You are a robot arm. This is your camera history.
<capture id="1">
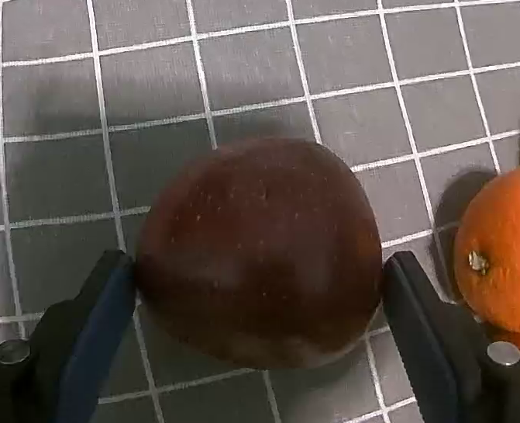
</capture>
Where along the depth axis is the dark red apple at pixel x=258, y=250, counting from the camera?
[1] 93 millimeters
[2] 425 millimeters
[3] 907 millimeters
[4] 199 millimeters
1
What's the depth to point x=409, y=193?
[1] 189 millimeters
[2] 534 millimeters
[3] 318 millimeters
1
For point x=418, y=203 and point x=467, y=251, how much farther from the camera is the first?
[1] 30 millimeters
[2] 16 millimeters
1
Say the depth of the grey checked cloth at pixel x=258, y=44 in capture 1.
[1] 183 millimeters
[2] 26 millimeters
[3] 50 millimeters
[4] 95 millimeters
1
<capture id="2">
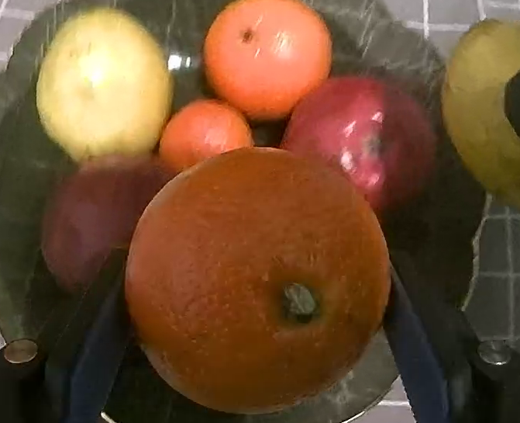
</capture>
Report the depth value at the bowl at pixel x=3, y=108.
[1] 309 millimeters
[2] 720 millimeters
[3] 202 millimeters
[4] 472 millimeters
3
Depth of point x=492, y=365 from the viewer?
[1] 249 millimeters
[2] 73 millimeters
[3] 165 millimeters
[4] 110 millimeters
2
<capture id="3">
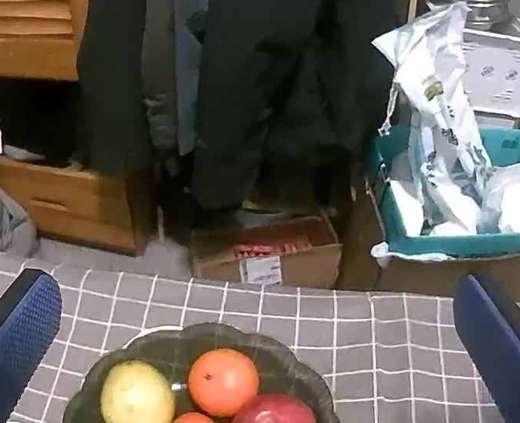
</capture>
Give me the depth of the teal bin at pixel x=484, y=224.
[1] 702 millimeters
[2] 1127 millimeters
1
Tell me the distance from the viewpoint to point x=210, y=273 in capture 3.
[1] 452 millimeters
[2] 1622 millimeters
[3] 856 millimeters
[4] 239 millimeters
3
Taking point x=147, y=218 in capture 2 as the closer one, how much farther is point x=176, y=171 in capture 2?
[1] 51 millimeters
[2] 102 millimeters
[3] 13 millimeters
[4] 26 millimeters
2
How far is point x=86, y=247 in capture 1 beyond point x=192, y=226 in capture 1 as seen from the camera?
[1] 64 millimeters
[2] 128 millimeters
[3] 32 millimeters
1
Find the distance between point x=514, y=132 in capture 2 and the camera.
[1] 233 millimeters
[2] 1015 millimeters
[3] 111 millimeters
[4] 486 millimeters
3
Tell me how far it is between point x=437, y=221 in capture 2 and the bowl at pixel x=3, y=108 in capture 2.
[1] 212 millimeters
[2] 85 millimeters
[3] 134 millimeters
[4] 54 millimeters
1
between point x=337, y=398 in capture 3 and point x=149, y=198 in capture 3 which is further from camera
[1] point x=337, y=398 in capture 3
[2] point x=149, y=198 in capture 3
2
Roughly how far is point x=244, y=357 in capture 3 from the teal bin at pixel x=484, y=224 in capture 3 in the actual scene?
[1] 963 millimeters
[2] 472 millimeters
2
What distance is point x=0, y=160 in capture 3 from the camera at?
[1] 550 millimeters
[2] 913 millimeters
2
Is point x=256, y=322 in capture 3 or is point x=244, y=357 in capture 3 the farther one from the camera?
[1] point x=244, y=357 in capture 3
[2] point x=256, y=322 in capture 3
2
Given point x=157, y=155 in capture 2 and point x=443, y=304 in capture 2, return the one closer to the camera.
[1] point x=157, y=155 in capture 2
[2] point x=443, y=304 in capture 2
2
